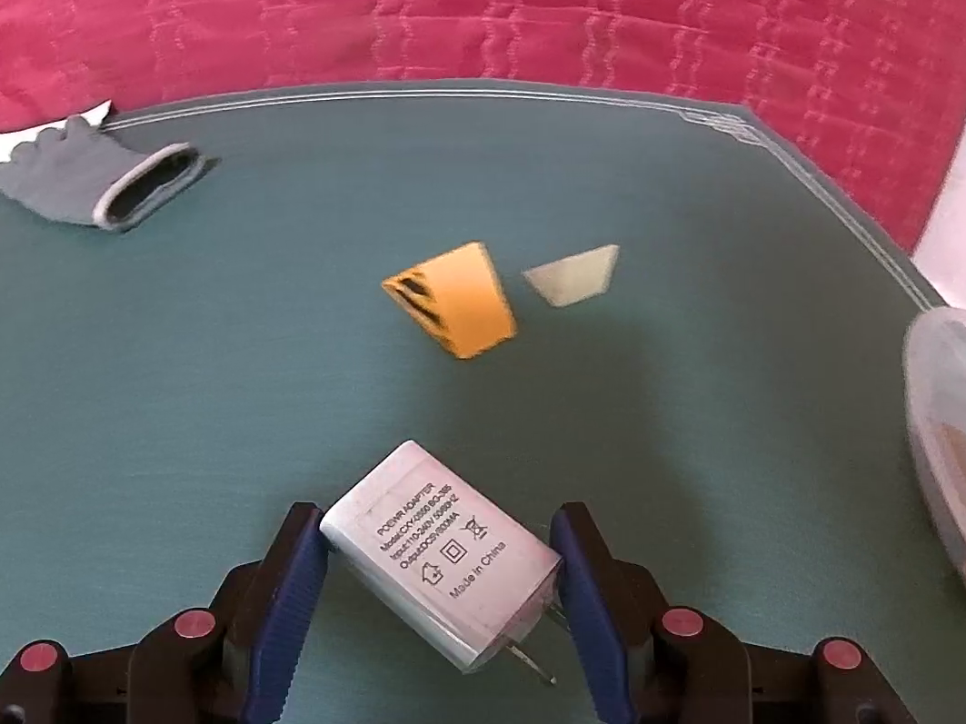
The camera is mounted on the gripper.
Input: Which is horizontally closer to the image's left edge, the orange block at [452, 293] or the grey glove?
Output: the grey glove
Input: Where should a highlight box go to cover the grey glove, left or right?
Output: left
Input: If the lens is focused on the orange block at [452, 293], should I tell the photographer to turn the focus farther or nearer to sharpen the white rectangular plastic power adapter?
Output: nearer
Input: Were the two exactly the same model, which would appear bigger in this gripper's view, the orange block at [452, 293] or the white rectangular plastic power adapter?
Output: the white rectangular plastic power adapter
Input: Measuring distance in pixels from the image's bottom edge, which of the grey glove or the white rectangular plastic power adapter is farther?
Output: the grey glove
